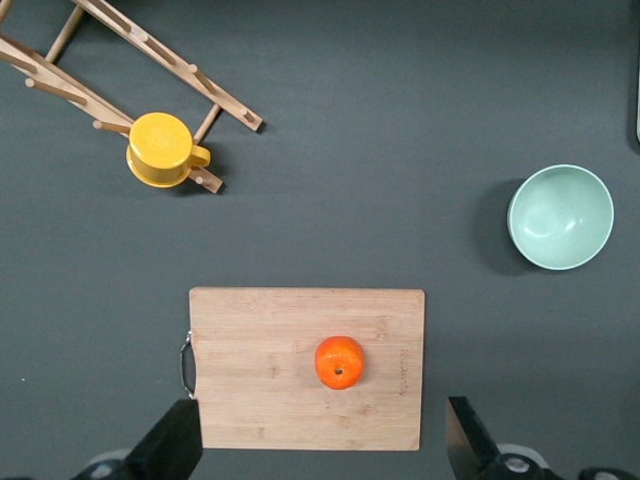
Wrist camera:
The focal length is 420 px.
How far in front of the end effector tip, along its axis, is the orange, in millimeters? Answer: 376 millimeters
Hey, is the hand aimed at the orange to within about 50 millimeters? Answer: No
